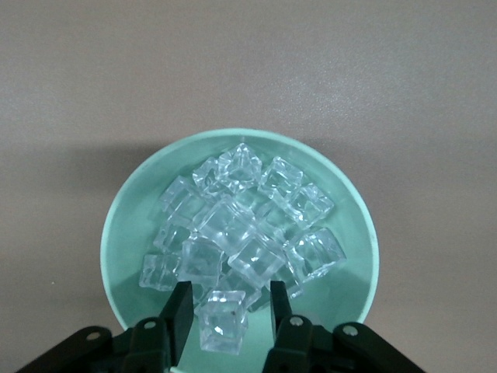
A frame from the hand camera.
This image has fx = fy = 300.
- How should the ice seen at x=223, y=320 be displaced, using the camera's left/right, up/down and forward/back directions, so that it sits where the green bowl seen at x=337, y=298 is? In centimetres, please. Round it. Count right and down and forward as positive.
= [6, -1, -1]
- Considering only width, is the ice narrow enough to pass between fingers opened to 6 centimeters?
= Yes
